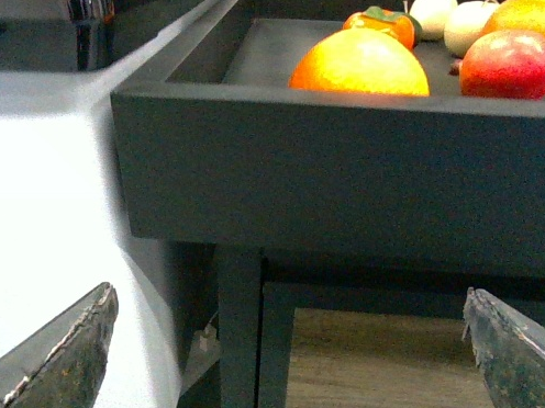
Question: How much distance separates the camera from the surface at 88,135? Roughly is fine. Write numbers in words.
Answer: twenty-two centimetres

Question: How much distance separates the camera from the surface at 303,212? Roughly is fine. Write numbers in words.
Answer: twenty-three centimetres

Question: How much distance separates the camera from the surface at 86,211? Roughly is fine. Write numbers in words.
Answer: twenty-three centimetres

